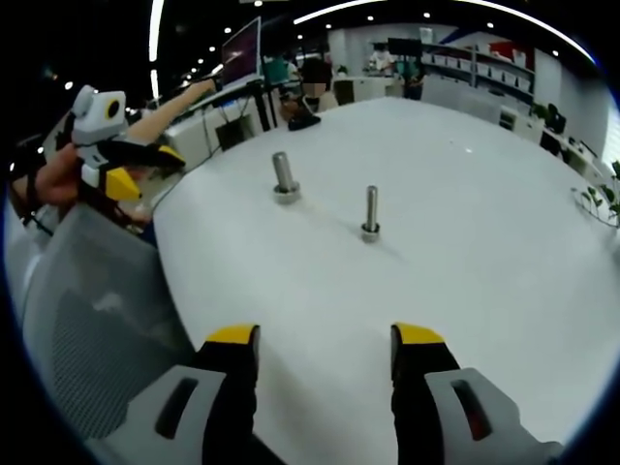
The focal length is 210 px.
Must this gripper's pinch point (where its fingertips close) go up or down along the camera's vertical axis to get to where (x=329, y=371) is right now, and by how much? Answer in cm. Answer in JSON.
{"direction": "down", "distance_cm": 3.6}

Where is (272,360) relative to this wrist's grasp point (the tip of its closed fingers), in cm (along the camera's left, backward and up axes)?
(3.9, -1.1, -3.5)

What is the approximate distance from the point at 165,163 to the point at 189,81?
5.107 m

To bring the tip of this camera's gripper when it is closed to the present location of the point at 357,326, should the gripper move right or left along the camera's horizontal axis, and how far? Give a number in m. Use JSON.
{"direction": "right", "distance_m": 0.028}

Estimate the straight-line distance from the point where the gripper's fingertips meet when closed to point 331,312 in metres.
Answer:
0.035

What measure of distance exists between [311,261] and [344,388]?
0.400 feet

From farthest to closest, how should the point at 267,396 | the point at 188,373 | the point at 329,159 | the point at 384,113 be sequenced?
the point at 384,113 → the point at 329,159 → the point at 267,396 → the point at 188,373

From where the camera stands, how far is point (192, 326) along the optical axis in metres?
0.161

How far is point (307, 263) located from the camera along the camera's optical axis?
199 millimetres

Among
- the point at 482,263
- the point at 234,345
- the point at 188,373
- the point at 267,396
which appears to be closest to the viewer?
the point at 188,373

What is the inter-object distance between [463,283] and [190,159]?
2.346 m

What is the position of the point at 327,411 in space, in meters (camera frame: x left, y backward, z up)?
(-0.007, -0.104, -0.121)

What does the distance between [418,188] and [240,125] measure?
2.222 meters

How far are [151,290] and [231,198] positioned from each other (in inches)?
7.61

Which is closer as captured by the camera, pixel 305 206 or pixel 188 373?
pixel 188 373

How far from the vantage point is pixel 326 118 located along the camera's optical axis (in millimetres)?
588

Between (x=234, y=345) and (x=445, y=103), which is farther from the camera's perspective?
(x=445, y=103)

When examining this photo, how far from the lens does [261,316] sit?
0.165 m

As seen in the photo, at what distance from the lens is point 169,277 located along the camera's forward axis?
0.210 meters

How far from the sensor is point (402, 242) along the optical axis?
19.9 cm

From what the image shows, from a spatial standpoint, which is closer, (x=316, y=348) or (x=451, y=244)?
(x=316, y=348)

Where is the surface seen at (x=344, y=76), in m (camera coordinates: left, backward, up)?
(-0.475, -2.779, 2.816)

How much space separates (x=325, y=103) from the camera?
71.73 inches

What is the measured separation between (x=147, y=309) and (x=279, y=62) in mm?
2076

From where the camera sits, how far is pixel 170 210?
1.088ft

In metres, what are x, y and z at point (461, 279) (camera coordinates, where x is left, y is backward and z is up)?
(-0.135, -0.155, -0.040)

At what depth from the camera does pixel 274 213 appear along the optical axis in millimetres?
263
